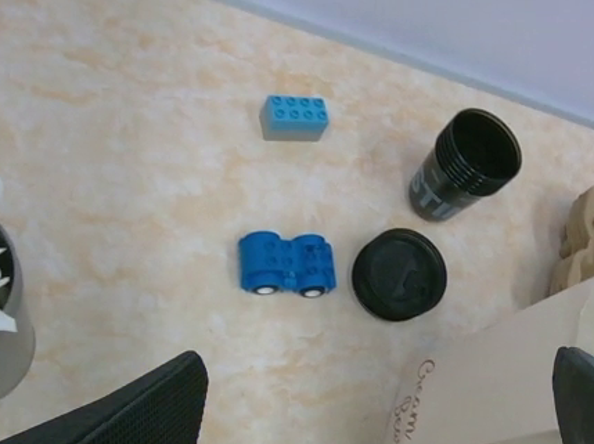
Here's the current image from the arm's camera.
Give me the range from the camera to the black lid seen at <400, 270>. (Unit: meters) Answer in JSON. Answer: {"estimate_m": 0.619}
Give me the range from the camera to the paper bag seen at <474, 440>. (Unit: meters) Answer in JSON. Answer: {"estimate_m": 0.435}
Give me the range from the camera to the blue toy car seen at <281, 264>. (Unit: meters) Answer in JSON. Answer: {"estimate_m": 0.568}
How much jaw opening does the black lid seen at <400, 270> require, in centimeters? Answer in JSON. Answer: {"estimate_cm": 9.7}
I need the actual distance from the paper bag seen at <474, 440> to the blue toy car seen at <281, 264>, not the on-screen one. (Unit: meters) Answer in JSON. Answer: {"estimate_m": 0.248}
